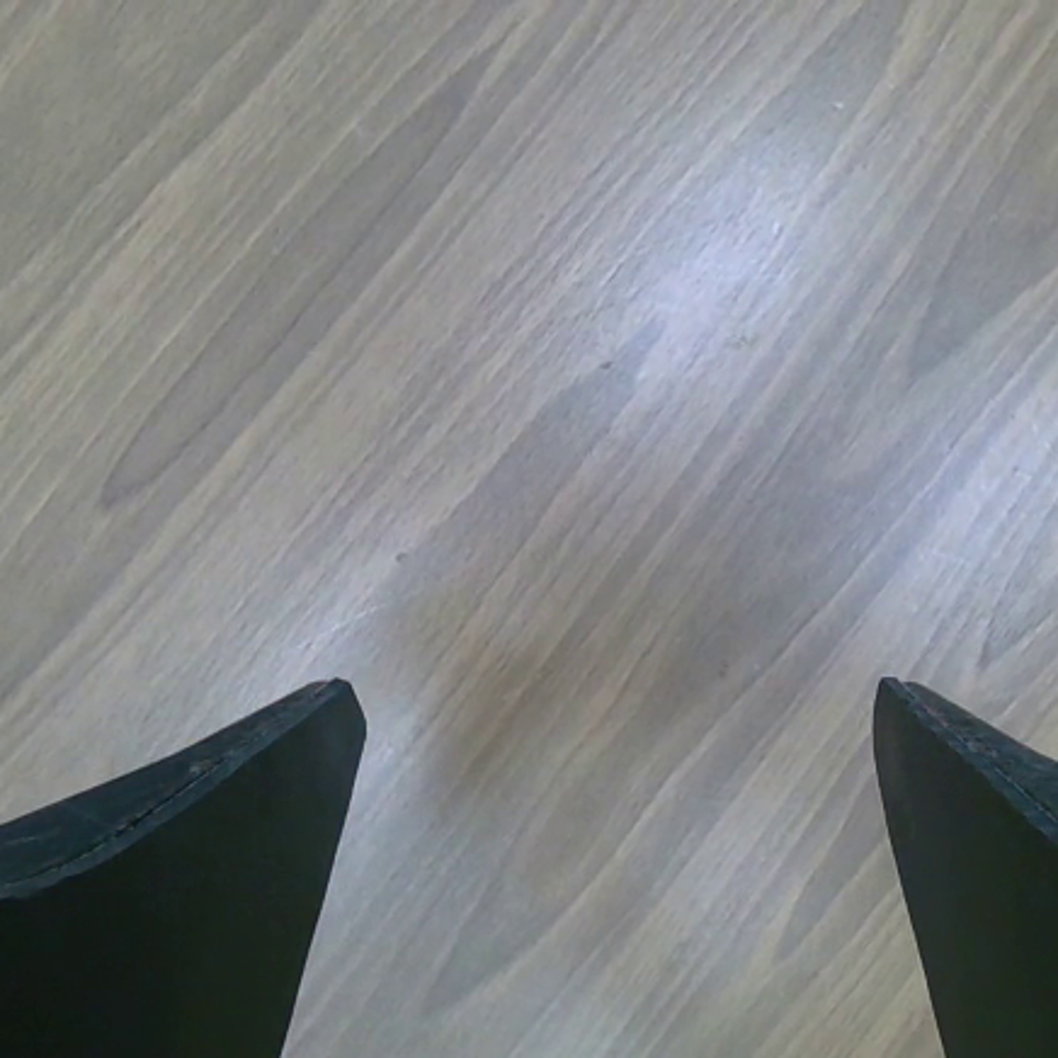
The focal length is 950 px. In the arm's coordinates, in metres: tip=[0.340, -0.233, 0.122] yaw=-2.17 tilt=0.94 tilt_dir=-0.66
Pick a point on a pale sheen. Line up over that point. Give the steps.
Pale sheen: pixel (719, 316)
Going straight down, the gripper lands at: (601, 674)
Error right in the picture ≈ 0.032 m
Error up in the picture ≈ 0.096 m
Picture right, in the arm's axes = (cos(yaw), sin(yaw)) = (cos(-2.17), sin(-2.17)) = (-0.564, -0.826)
Picture up, in the arm's axes = (-sin(yaw), cos(yaw)) = (0.826, -0.564)
Move = error right * picture right + error up * picture up = 0.032 * (-0.564, -0.826) + 0.096 * (0.826, -0.564) = (0.061, -0.081) m
Target = tip + move = (0.340, -0.233) + (0.061, -0.081) = (0.401, -0.314) m
Distance to move = sqrt(0.061^2 + (-0.081)^2) = 0.101 m
Lined up already (within 0.02 m)? 0.101 >= 0.02, so no
